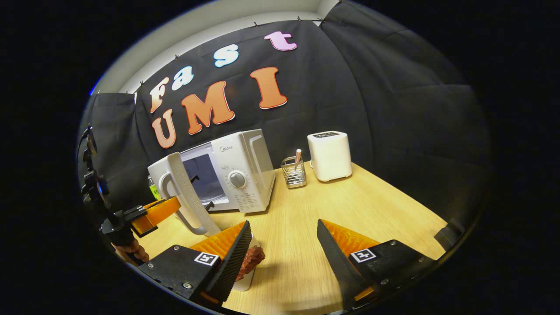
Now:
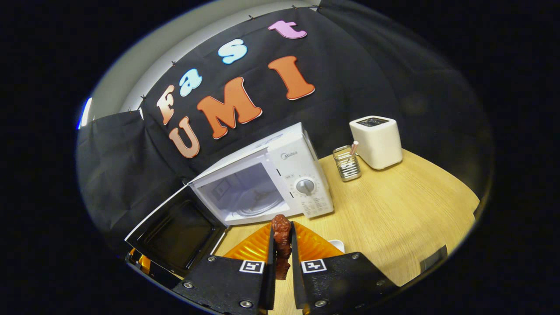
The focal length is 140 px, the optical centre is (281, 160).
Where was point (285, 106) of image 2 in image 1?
[256, 114]
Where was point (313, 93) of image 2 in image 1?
[284, 105]
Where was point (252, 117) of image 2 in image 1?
[224, 120]
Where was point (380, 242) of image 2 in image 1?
[296, 246]
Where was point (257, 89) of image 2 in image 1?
[236, 94]
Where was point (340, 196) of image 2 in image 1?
[279, 200]
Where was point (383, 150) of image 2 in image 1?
[328, 162]
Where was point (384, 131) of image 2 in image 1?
[331, 143]
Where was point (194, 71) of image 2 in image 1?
[189, 68]
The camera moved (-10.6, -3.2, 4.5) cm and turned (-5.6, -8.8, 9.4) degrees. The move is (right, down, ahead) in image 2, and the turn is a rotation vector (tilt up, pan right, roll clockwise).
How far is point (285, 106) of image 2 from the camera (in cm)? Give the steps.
Same point in image 1: (256, 114)
Lens distortion: too large to triangulate
Depth by eye ≈ 68.6 cm
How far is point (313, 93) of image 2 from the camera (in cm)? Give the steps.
Same point in image 1: (284, 105)
Lens distortion: too large to triangulate
Depth by eye ≈ 64.1 cm
